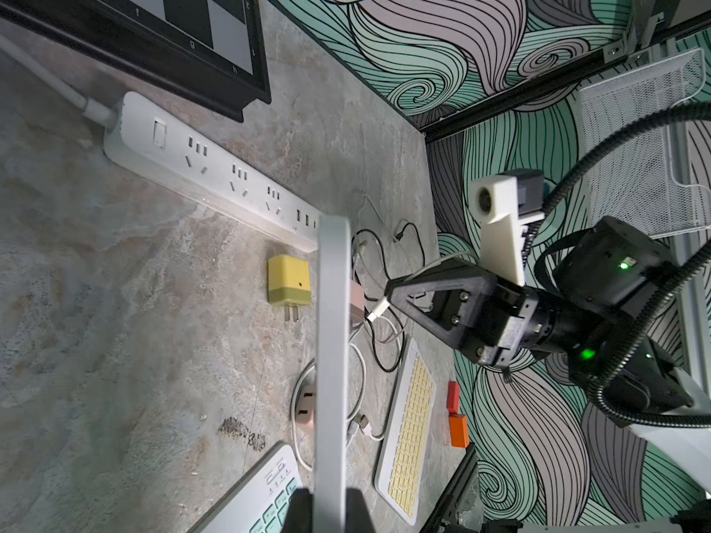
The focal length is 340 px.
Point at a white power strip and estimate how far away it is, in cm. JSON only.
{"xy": [151, 142], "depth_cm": 24.1}
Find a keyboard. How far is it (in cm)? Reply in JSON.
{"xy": [408, 426], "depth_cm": 55.6}
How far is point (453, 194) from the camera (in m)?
0.83
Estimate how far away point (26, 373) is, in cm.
19.6
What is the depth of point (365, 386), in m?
0.47
